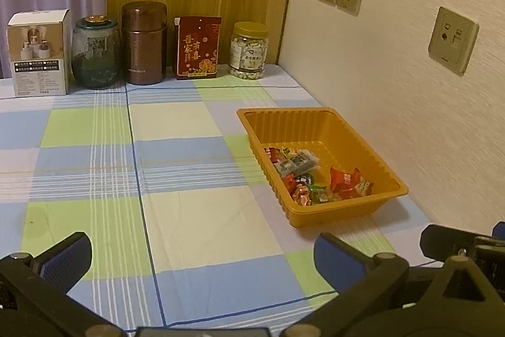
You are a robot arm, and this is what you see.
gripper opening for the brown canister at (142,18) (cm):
10.6
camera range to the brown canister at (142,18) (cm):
74.8
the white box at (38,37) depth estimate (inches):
26.3
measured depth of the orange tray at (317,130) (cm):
67.0
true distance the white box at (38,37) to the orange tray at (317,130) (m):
0.634
